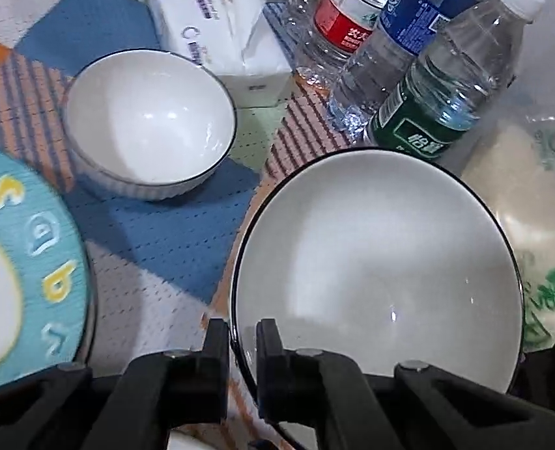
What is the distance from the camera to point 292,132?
42.0 cm

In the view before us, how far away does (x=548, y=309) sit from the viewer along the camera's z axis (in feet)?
0.858

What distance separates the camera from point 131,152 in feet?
1.130

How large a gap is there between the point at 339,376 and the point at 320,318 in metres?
0.101

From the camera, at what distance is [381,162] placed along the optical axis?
0.612ft

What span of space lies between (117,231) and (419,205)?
210 mm

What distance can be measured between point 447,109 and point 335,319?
0.600 ft

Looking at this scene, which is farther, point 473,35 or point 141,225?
point 141,225

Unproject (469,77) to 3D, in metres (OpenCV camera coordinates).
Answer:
(0.127, -0.096, 0.291)

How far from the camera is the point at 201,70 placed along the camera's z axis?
0.340m

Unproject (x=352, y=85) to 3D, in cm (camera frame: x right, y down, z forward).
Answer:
(6.4, -11.8, 39.7)

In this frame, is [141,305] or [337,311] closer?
[337,311]

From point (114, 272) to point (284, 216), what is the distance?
6.81 inches

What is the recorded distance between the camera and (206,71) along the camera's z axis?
13.37 inches

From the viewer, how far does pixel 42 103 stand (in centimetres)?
34.4

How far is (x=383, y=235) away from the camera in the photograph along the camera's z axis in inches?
8.08

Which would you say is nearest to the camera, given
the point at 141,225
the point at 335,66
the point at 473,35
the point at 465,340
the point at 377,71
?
the point at 465,340

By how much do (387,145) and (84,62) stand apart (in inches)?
10.22

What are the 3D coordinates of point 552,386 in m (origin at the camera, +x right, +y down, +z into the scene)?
(0.125, 0.073, 0.186)

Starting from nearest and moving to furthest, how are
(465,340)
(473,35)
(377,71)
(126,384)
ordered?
(126,384), (465,340), (473,35), (377,71)

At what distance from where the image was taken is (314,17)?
1.361 feet

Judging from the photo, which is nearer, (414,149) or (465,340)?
(465,340)

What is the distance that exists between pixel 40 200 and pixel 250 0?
0.754 feet
